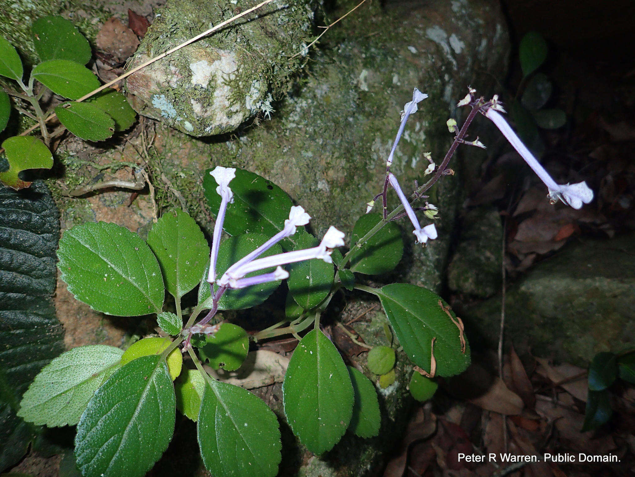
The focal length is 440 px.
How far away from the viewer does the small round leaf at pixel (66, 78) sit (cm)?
Approximately 13.0 centimeters.

